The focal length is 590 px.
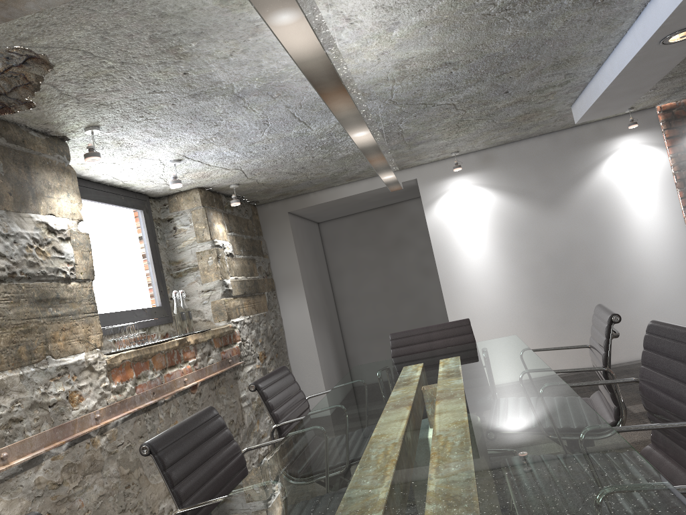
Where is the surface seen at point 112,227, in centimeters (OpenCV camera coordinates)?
(-152, -20, 391)

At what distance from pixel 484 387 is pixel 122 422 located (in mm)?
1771

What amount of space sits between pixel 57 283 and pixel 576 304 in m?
4.32

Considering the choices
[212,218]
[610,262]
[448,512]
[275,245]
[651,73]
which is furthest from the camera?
[275,245]

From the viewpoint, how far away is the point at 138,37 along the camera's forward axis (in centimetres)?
208

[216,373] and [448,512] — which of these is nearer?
[448,512]

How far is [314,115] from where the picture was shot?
338 cm

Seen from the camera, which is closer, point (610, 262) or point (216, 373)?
point (216, 373)

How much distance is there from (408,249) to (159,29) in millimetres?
5155

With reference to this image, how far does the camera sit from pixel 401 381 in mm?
2510

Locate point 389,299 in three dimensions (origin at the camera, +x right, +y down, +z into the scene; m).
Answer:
(0.55, 0.49, 7.00)

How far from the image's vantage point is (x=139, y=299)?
4.04 m

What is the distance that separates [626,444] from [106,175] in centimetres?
334

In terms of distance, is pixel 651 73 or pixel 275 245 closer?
pixel 651 73

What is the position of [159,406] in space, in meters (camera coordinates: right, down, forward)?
(-0.99, 0.80, 3.21)

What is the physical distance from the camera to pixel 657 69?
347 centimetres

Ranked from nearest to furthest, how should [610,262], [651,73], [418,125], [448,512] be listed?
1. [448,512]
2. [651,73]
3. [418,125]
4. [610,262]

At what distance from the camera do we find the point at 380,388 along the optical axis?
2.46 meters

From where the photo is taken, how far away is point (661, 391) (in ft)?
5.63

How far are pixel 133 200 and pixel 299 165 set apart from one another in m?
1.23

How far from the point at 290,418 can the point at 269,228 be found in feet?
11.1

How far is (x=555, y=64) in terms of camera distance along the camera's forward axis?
11.2 feet

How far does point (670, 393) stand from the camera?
5.41ft
